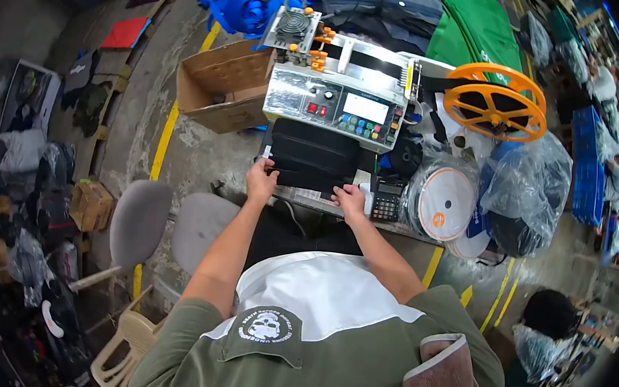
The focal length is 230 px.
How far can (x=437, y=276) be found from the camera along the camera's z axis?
1.490 metres

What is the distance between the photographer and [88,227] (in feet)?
3.900

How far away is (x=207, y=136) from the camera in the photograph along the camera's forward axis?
1474mm

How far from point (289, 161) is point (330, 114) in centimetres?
20.4

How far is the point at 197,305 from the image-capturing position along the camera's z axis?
0.951 ft

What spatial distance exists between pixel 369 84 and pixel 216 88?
78.2cm

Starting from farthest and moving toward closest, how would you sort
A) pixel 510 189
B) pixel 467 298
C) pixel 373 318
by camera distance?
pixel 467 298
pixel 510 189
pixel 373 318

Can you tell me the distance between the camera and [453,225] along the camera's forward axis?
0.698 m

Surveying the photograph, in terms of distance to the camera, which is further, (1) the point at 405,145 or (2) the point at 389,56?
(1) the point at 405,145

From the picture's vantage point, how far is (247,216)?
52.9cm

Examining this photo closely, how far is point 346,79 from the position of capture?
0.597m

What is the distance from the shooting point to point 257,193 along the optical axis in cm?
58.7

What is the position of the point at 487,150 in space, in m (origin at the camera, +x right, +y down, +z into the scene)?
(0.741, -0.171, 0.745)

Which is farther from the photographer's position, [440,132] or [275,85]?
[440,132]

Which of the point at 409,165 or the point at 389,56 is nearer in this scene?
the point at 389,56

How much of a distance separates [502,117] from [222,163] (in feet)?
4.925

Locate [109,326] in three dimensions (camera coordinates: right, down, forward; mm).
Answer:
(-1747, 1205, 1229)

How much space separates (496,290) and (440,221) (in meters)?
1.657

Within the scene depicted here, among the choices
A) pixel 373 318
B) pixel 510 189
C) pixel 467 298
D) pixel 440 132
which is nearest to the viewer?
pixel 373 318

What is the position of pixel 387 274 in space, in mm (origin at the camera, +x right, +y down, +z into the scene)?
(169, 172, 460)

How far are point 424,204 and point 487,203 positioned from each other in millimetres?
247

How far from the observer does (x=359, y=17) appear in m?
0.635

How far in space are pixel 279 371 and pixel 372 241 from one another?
15.81 inches
